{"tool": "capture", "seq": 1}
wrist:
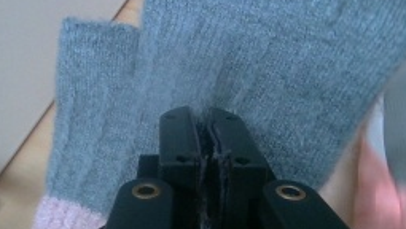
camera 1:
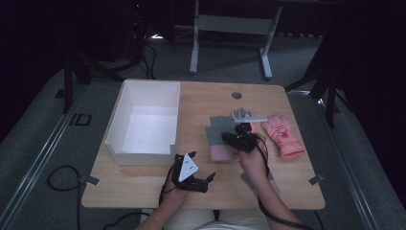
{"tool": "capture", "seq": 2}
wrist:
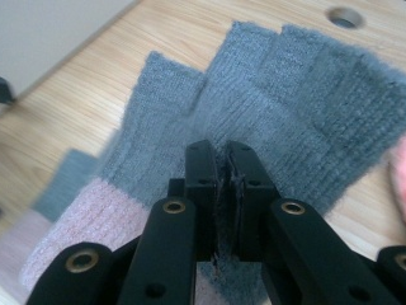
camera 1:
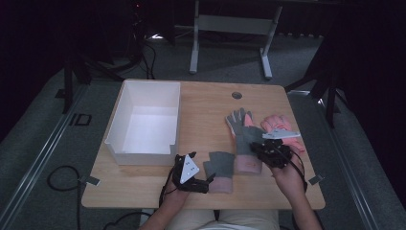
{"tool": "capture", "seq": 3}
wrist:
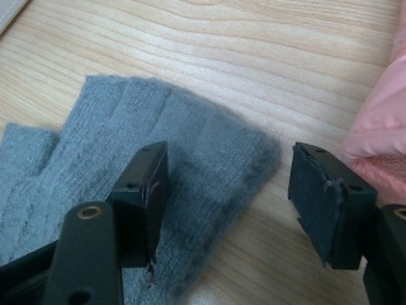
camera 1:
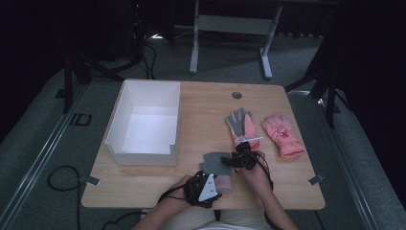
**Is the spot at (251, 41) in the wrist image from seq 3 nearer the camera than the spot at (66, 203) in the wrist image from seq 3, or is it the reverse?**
spot at (66, 203) in the wrist image from seq 3

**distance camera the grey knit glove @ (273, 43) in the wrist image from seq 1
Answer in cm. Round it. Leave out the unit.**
11

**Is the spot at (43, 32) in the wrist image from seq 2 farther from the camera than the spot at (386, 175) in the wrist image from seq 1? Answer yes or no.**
Yes.

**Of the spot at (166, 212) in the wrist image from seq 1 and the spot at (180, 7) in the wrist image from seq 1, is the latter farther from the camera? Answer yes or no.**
Yes.

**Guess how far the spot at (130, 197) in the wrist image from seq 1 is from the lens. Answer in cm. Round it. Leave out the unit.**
6

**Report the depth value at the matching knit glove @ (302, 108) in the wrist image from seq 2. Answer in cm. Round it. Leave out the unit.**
10

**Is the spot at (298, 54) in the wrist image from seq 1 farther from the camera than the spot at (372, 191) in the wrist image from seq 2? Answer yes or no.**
No.

